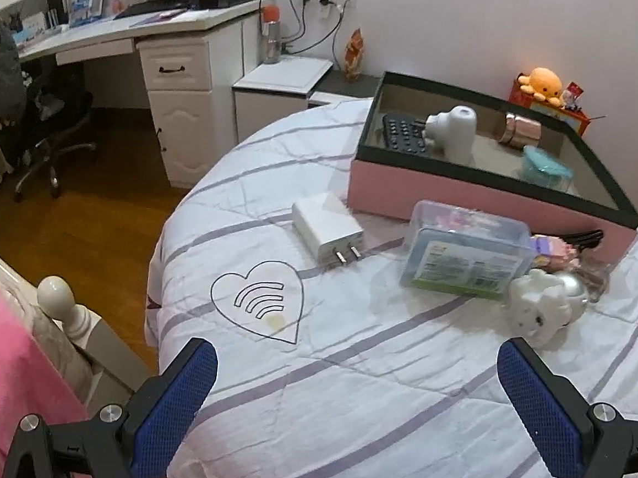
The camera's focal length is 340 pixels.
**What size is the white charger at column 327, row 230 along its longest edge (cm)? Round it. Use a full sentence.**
The estimated length of the white charger at column 327, row 230 is 6 cm.

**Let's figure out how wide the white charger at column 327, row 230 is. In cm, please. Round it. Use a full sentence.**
The white charger at column 327, row 230 measures 4 cm across.

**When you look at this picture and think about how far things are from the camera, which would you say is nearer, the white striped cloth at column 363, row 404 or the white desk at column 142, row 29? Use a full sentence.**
Between the white desk at column 142, row 29 and the white striped cloth at column 363, row 404, the nearer to the camera turns out to be the white striped cloth.

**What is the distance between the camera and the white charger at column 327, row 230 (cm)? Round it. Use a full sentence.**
In camera coordinates, the white charger at column 327, row 230 has a depth of 25 cm.

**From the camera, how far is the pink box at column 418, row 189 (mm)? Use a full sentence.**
The pink box at column 418, row 189 appears at a camera distance of 266 mm.

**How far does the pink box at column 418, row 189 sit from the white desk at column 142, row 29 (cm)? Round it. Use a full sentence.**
From the white desk at column 142, row 29 to the pink box at column 418, row 189 it is 117 cm.

